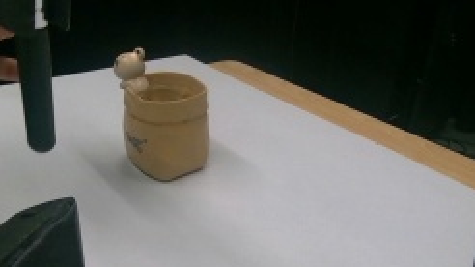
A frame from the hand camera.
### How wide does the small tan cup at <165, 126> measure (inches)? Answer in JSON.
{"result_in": 2.9}

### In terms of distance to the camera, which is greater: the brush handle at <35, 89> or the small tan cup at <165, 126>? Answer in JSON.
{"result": "small tan cup"}

